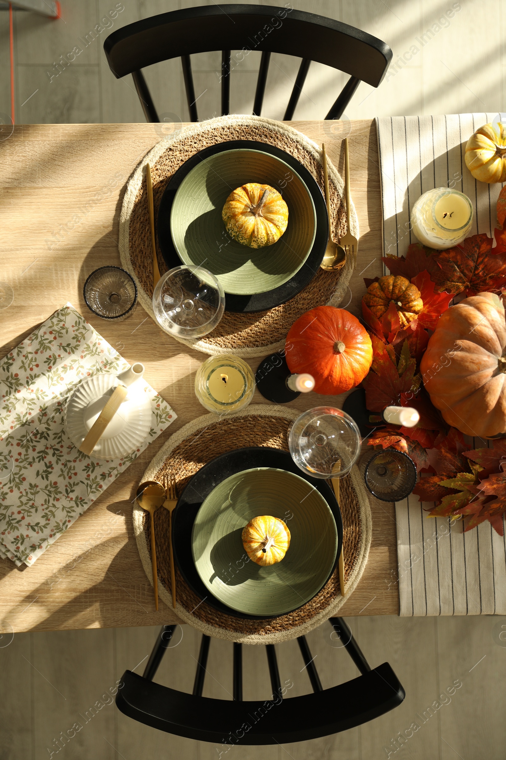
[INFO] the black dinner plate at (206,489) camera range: 1.033 m
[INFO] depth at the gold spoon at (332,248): 1.076 m
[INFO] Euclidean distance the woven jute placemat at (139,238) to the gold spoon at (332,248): 0.308 m
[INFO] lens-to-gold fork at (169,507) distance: 1.033 m
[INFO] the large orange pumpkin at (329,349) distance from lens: 0.991 m
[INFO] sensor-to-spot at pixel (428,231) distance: 1.078 m
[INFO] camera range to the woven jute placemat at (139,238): 1.060 m
